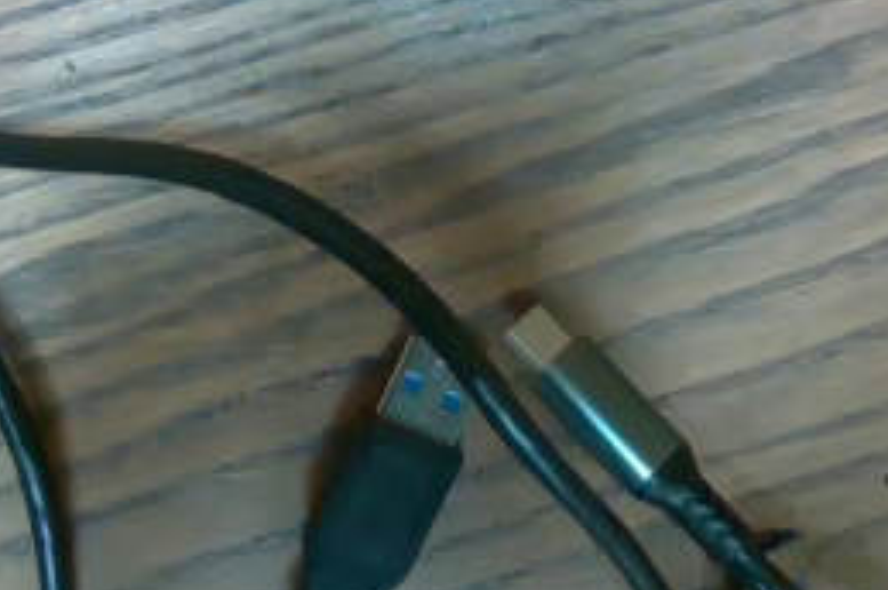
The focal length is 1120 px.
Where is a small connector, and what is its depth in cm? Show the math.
Pixel: (399, 471)
Endpoints: (335, 480), (430, 528)
Span in the image = sqrt((430 - 335)**2 + (528 - 480)**2) = 106 px
Actual span ~ 1.5 cm
Distance from the camera = focal length * actual span / span in the image = 1120 * 1.5 / 106 = 15.8 cm
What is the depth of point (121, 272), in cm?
15.2
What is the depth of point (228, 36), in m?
0.144
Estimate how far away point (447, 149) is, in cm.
14.9
